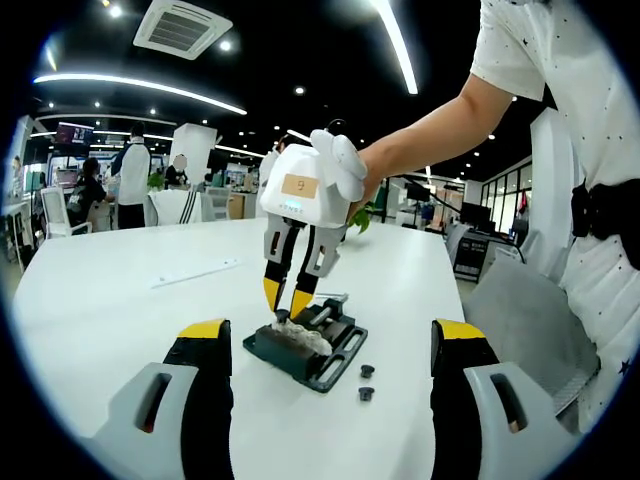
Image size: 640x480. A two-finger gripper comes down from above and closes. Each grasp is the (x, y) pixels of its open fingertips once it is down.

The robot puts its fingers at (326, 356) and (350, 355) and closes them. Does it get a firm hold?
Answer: No

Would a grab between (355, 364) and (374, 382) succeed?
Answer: Yes

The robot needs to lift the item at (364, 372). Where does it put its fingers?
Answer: [[354, 374], [377, 370]]

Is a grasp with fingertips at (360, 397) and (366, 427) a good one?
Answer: No

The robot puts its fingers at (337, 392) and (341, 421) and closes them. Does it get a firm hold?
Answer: No

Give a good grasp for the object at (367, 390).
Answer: [[340, 395], [389, 393]]

